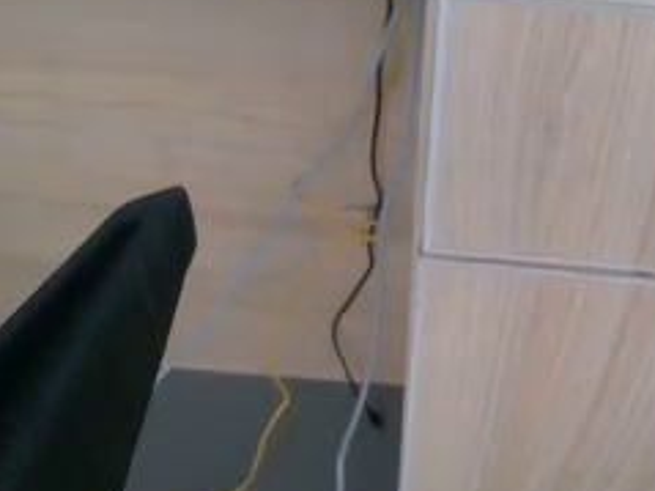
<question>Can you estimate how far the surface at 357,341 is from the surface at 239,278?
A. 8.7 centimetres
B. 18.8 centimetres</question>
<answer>B</answer>
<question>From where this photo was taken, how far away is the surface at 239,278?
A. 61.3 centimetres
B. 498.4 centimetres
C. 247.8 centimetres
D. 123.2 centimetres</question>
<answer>D</answer>
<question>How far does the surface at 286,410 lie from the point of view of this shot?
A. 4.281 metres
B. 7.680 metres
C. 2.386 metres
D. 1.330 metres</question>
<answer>D</answer>
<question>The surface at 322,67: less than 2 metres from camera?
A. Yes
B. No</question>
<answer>A</answer>
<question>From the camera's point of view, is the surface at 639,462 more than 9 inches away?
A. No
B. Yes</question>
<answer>B</answer>
